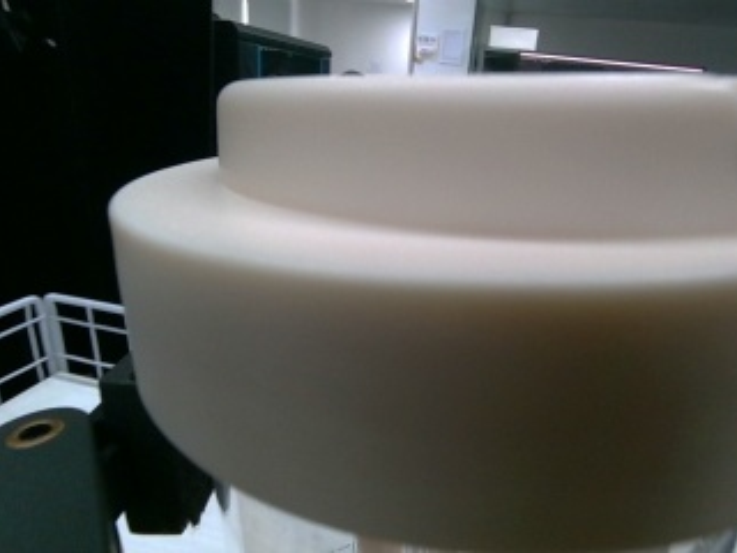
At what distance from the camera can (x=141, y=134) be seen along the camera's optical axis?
4.185 ft

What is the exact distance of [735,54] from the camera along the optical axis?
3.229 meters

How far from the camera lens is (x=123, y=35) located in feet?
3.946

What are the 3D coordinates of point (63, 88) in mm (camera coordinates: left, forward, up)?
(669, 1157, 414)

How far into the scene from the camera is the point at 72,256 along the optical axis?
50.43 inches

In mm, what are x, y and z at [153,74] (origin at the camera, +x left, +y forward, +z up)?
(513, 1243, 484)

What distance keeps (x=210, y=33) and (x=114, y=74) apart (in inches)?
9.62

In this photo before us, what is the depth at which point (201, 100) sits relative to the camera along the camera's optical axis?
1.284 metres

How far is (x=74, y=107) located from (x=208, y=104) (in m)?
0.287

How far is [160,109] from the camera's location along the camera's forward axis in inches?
49.96

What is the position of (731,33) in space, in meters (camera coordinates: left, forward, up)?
(-2.484, 3.202, 1.669)

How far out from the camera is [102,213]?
1.272m

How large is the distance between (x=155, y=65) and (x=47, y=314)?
110.9 centimetres

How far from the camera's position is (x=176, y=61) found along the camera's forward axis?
1.245 metres

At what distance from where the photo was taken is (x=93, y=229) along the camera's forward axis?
1.270 meters
